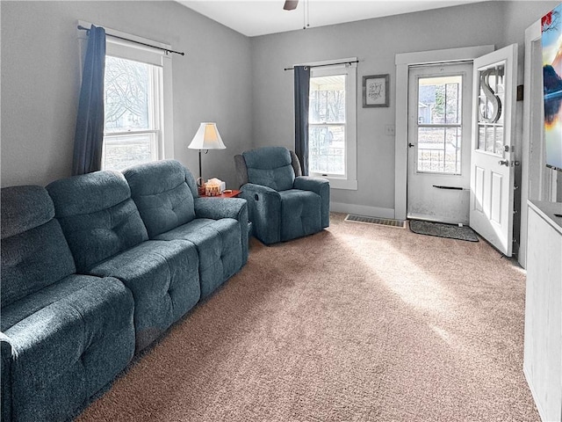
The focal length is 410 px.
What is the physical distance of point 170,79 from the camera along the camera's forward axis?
4.12 meters

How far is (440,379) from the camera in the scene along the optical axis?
2.02 m

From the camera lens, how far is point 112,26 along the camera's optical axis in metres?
3.39

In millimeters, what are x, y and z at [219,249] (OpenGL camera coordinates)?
(-458, -287, -3049)

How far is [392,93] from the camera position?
5.05 meters

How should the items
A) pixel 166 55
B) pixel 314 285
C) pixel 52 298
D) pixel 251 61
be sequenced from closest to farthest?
1. pixel 52 298
2. pixel 314 285
3. pixel 166 55
4. pixel 251 61

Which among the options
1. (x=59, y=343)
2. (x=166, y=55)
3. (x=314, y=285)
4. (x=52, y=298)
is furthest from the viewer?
(x=166, y=55)

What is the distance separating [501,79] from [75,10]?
12.2 ft

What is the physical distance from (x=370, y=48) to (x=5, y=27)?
154 inches

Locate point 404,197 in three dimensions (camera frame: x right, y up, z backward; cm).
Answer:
(157, 17, -519)

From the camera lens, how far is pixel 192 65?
14.7ft

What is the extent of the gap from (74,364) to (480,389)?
1.86 m

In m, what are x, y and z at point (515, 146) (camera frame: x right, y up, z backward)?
(2.13, 0.58, -3.68)

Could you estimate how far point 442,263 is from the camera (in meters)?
3.69

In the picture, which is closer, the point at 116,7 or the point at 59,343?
the point at 59,343

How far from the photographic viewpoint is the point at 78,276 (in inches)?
90.0

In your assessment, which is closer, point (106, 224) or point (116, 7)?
point (106, 224)

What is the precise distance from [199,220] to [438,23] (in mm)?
3586

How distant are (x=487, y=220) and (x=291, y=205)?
79.8 inches

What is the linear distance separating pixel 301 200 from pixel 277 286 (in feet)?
4.73

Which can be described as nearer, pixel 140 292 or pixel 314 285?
pixel 140 292

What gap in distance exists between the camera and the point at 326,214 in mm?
4734

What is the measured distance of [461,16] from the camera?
4.57 meters
